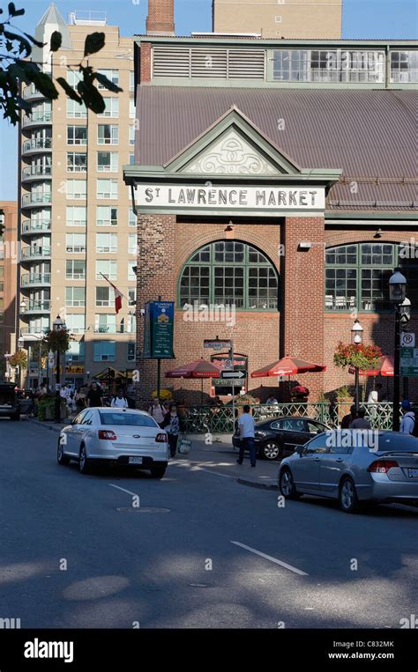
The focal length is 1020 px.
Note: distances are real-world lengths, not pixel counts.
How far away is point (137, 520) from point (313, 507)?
4.56 metres

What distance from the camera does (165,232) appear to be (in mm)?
39375

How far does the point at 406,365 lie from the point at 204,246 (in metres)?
16.7

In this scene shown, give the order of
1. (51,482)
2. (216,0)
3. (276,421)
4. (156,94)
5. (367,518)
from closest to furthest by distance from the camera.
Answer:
(367,518)
(51,482)
(276,421)
(156,94)
(216,0)

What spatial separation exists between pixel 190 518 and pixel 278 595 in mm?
5887

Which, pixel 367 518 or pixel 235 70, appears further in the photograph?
pixel 235 70

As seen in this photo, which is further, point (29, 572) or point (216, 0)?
point (216, 0)

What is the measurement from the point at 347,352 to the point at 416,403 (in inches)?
226

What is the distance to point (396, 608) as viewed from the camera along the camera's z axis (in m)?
9.05

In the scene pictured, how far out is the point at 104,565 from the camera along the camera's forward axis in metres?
10.8

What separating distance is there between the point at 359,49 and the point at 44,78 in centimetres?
4515

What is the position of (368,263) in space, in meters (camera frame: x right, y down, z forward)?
(6.43, -2.92, 41.06)

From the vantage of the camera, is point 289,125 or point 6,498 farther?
point 289,125

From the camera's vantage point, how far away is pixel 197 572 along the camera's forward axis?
417 inches

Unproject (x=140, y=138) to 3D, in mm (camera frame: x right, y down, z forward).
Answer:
(-2890, -8352, 43000)

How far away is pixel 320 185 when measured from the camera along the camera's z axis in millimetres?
40062

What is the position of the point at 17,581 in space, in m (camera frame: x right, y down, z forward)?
(-1.86, 2.38, 9.85)

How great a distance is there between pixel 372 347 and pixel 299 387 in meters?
3.93

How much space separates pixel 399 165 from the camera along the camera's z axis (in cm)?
4338

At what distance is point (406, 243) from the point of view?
41.1 metres

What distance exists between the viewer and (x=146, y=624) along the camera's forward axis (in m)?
8.00

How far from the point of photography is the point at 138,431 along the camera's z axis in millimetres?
22125

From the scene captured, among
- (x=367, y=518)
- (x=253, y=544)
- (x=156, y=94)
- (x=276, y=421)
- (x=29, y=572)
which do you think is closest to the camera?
(x=29, y=572)
